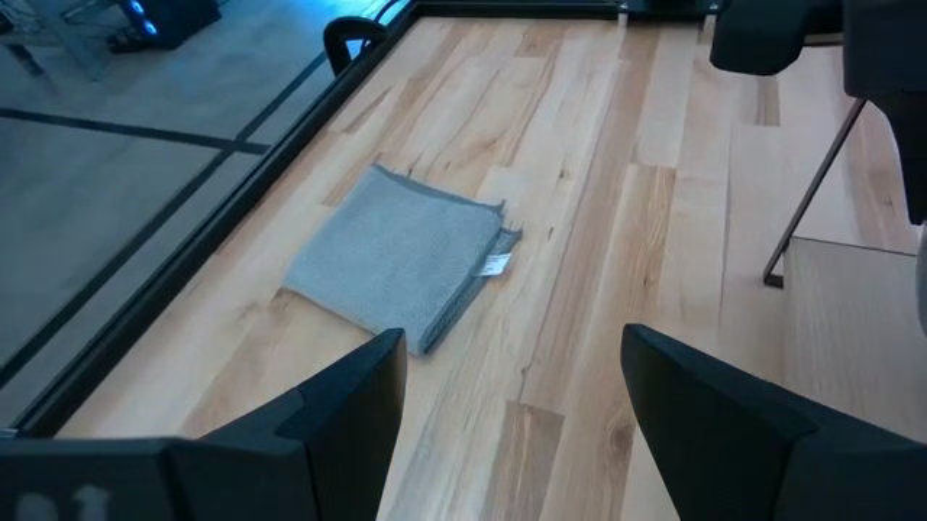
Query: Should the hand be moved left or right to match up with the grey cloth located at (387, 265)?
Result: The grey cloth located at (387, 265)? left.
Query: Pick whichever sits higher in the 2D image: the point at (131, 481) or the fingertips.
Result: In the 2D image, the fingertips appear higher than the point at (131, 481).
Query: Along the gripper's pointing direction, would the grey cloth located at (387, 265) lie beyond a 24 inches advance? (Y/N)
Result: N
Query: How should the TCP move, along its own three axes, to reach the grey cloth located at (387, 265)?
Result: You'd move 3.1 inches left, 3.2 inches down and 10.9 inches forward.
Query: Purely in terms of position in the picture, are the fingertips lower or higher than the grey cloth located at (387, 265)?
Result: In the picture, the fingertips appear lower than the grey cloth located at (387, 265).
